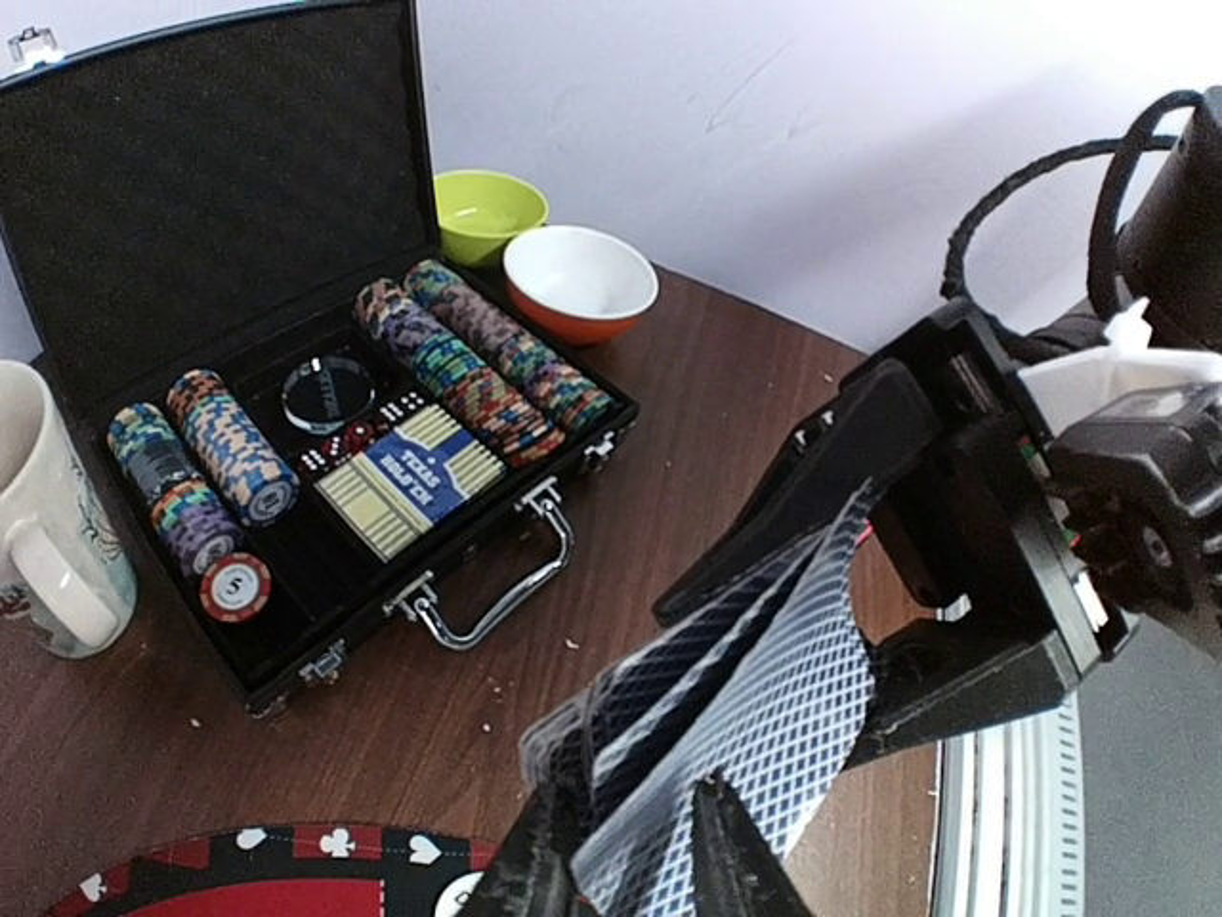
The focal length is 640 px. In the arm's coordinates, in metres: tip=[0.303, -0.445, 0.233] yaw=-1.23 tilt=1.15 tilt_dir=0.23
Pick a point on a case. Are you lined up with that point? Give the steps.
Case: pixel (214, 180)
Spot straight below the gripper: (520, 885)
Gap right in the picture ≈ -0.245 m
Gap up in the picture ≈ 0.310 m
Picture right, in the arm's axes = (cos(yaw), sin(yaw)) = (cos(-1.23), sin(-1.23)) = (0.334, -0.942)
Picture up, in the arm's axes = (-sin(yaw), cos(yaw)) = (0.942, 0.334)
Move = gap right * picture right + gap up * picture up = -0.245 * (0.334, -0.942) + 0.310 * (0.942, 0.334) = (0.210, 0.334) m
New position = tip + move = (0.303, -0.445) + (0.210, 0.334) = (0.513, -0.111) m
Distance to move = sqrt(0.210^2 + 0.334^2) = 0.395 m
Lined up (within 0.02 m)? 0.395 >= 0.02, so no
